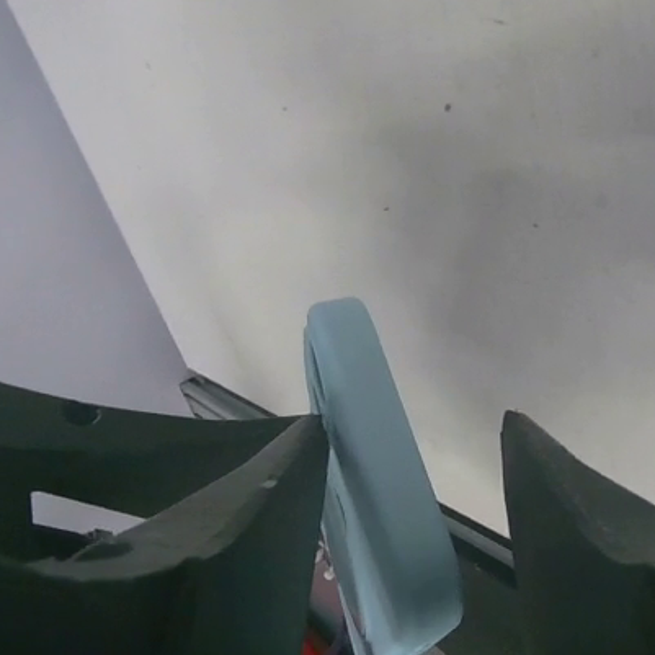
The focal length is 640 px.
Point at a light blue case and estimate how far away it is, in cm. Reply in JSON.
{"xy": [387, 538], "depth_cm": 12.5}
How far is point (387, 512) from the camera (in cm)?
12.6
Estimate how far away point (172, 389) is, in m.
0.80
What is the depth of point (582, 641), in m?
0.08
